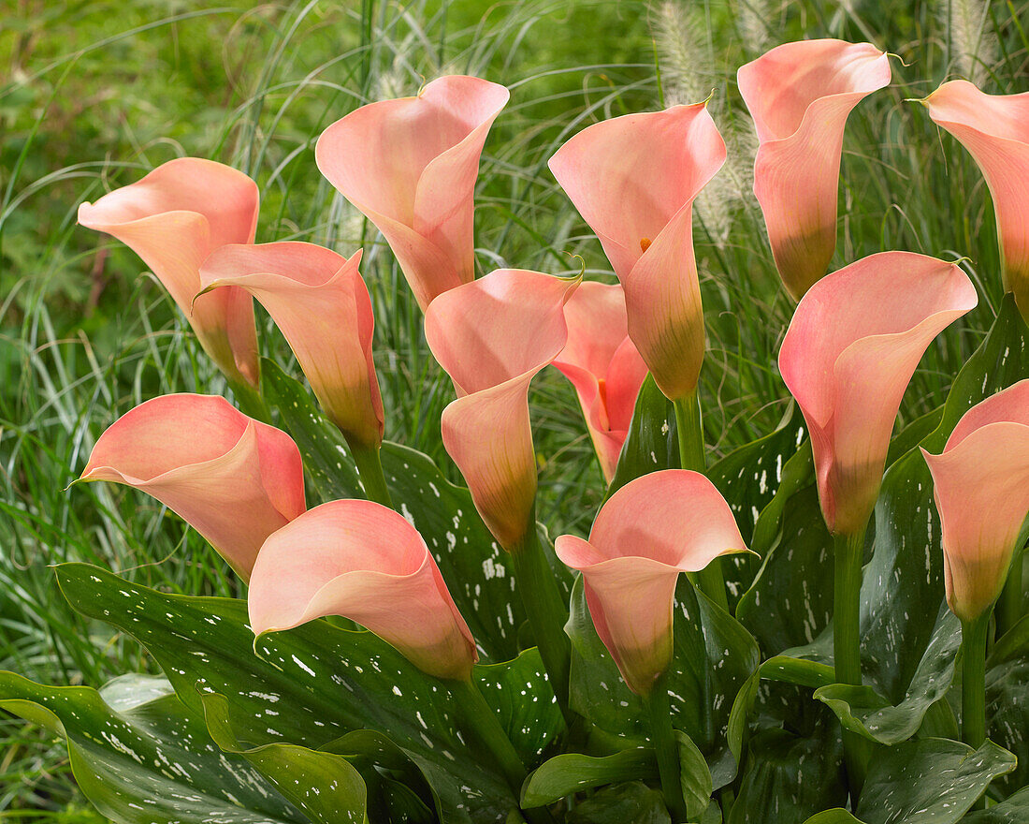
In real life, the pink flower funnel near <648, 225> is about 99 millimetres long.
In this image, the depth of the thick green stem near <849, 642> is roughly 476 millimetres.
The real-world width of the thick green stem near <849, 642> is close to 9 millimetres.
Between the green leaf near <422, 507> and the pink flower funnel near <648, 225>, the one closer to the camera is the pink flower funnel.
